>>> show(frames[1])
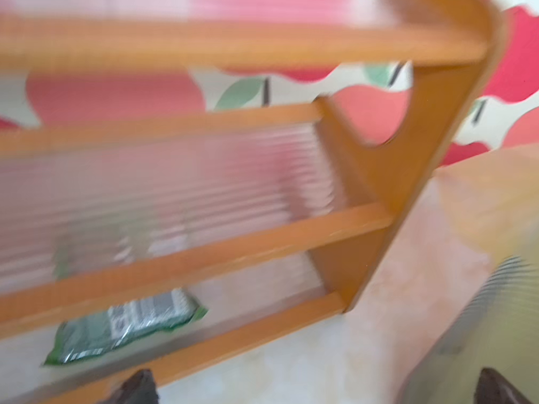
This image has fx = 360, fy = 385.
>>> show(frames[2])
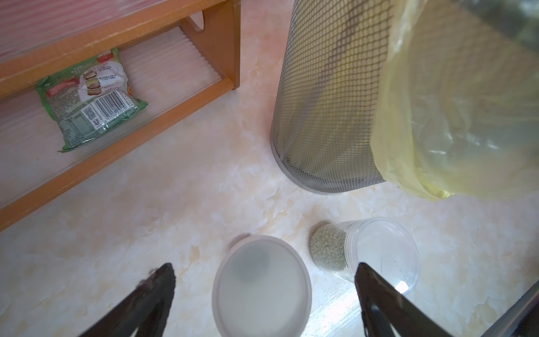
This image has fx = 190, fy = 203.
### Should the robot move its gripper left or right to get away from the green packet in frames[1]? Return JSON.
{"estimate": "right"}

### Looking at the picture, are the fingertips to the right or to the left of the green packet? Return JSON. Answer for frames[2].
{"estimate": "right"}

